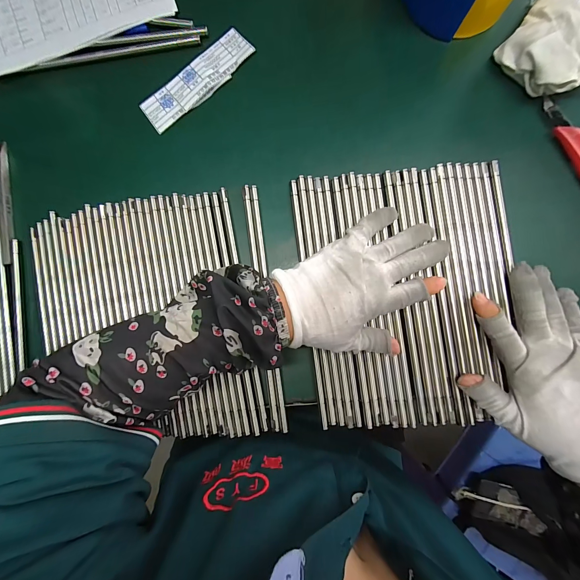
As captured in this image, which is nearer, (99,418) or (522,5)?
(99,418)

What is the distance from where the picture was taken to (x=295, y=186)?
0.922 feet

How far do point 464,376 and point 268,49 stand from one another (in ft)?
1.238

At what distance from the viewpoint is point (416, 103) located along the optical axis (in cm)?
28.0

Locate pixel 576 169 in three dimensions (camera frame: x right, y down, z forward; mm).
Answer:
(269, -114, 265)

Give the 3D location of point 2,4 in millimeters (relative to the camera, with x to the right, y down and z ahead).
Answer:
(-309, -308, 295)

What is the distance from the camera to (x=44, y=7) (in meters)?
0.298

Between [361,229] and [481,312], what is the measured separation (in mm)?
131

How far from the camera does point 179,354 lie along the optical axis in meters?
0.200

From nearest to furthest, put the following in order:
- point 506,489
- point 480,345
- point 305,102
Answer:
point 480,345, point 305,102, point 506,489

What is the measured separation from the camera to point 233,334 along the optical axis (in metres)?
0.207

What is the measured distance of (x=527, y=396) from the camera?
23.5cm

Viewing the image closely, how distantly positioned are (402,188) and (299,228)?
109 millimetres

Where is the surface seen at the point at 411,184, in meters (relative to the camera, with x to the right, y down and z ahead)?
(0.119, -0.104, 0.275)

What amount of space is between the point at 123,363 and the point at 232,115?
26.3 cm

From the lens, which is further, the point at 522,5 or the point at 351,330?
the point at 522,5

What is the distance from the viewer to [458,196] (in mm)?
271

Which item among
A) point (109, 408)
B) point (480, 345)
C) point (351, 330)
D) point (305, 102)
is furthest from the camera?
point (305, 102)

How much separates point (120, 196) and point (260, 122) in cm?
16.8

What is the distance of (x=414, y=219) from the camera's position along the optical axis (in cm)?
27.3

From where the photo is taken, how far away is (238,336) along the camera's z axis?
0.210 metres

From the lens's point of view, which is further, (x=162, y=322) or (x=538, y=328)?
(x=538, y=328)

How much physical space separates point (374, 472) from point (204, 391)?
173 mm
